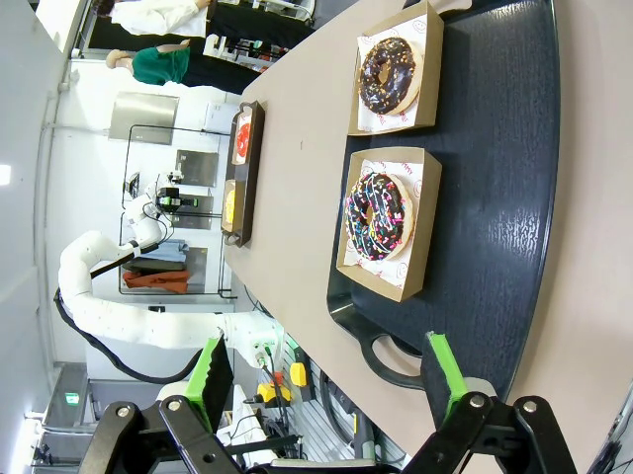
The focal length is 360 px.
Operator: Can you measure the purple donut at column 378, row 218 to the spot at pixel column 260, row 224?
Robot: 0.52 m
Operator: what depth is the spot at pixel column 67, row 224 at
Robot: 3.60 m
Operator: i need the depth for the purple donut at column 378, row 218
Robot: 0.36 m
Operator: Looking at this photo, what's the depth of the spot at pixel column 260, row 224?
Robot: 0.84 m
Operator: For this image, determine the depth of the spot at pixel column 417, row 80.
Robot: 0.32 m
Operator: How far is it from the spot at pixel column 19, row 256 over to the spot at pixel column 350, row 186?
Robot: 3.89 m
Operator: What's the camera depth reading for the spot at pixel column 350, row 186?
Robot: 0.41 m
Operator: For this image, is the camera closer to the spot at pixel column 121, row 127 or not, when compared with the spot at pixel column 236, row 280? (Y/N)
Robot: Y
